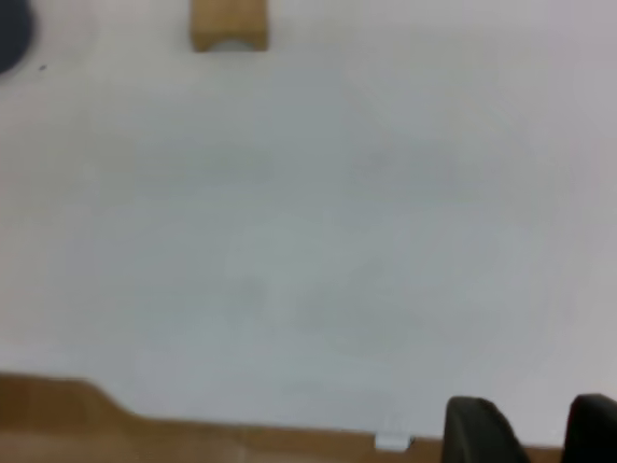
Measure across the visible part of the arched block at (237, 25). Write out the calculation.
Actual span ≈ 6.1 cm
Edge pixels: (190, 25), (268, 25)
Span in pixels = 268 - 190 = 78 px
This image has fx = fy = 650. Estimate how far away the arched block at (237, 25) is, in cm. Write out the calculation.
Depth = focal length × actual span / span in pixels = 650 × 6.1 / 78 = 50.8 cm
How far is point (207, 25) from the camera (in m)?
0.511
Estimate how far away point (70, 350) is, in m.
0.477
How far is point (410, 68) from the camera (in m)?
0.524
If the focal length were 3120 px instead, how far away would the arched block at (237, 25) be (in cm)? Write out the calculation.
Depth = focal length × actual span / span in pixels = 3120 × 6.1 / 78 = 244.0 cm
